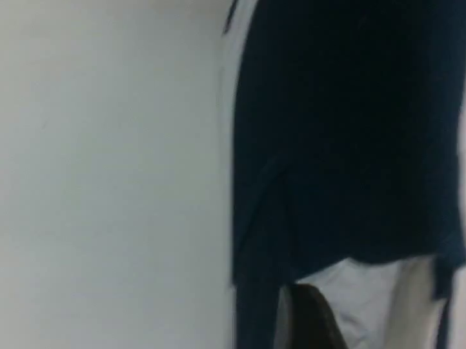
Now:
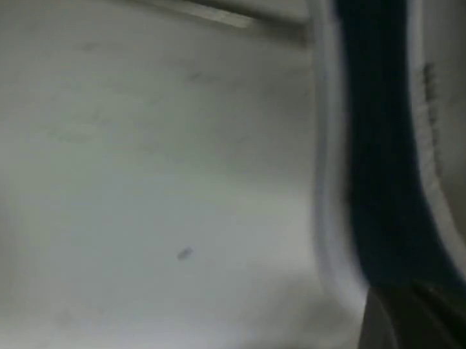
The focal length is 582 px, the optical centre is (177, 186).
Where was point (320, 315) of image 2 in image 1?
out of view
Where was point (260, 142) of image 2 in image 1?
out of view
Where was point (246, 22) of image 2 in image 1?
out of view
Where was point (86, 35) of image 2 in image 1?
out of view
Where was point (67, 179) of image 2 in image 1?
out of view
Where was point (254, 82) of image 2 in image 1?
out of view
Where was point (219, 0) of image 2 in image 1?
out of view
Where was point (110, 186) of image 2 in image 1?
out of view
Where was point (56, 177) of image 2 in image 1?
out of view
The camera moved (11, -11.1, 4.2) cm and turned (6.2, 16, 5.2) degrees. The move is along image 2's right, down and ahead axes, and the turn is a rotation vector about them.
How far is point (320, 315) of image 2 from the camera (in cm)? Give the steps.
Match in image 1: out of view, so can't triangulate
Depth ≈ 30.3 cm
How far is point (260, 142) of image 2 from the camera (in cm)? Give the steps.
Match in image 1: out of view, so can't triangulate
Depth ≈ 30.7 cm
